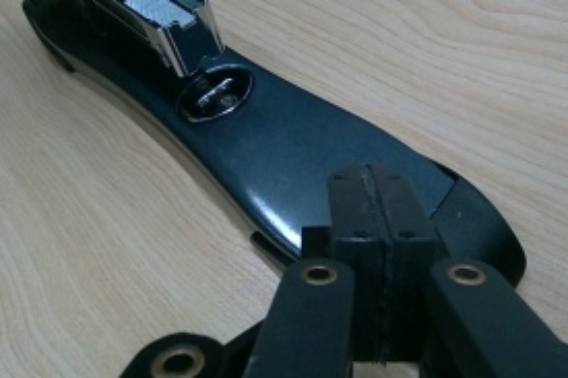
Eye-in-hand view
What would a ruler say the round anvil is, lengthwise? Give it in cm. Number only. 2.7
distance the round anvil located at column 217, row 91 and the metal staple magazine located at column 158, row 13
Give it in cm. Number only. 3.0
